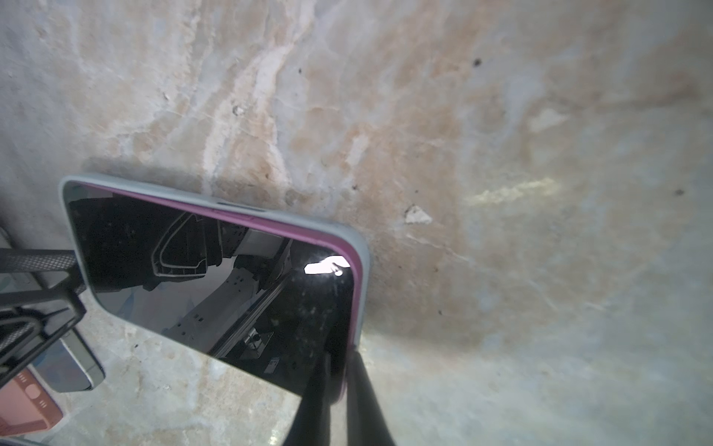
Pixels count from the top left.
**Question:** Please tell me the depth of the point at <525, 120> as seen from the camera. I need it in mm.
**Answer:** 71

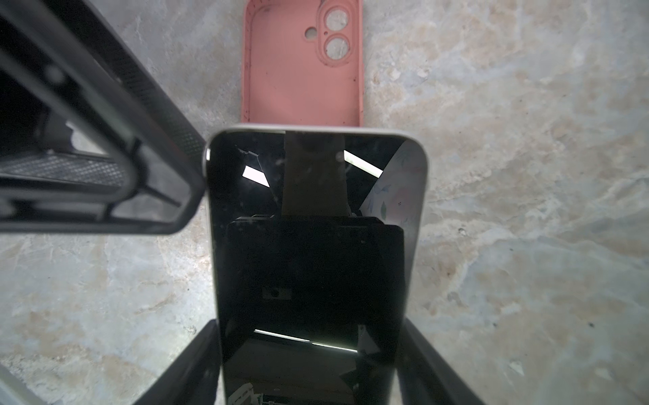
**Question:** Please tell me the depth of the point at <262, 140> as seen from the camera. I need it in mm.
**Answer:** 68

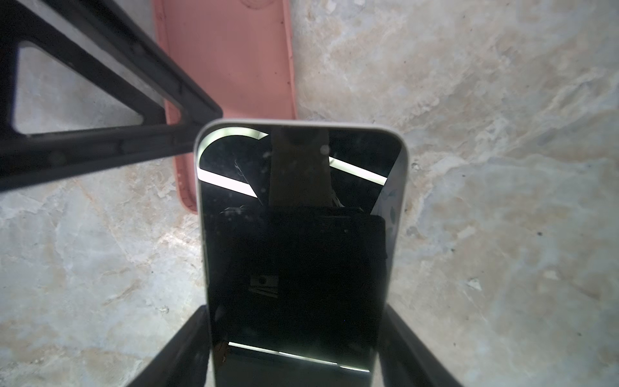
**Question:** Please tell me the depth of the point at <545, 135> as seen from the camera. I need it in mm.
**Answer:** 121

